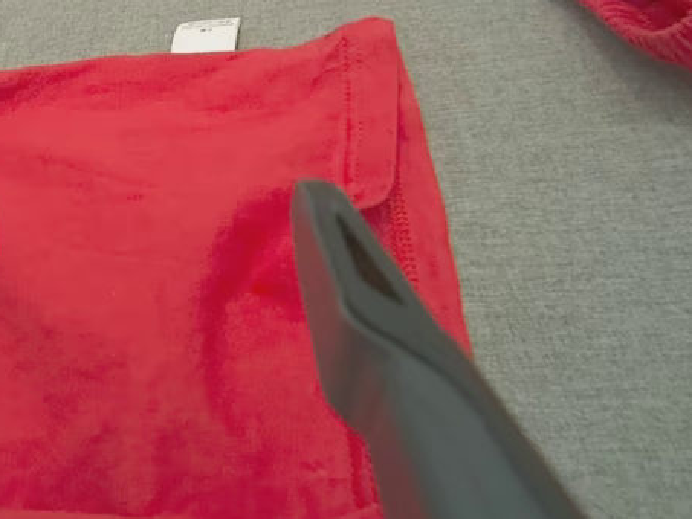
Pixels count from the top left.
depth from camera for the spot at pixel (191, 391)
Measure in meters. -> about 0.198 m
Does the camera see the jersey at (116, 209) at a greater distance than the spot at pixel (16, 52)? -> no
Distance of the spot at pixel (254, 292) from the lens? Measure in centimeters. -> about 22.8 cm
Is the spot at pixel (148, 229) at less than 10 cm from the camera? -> no
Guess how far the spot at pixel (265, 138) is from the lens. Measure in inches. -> about 10.2 in
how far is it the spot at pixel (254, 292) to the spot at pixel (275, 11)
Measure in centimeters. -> about 14.4 cm
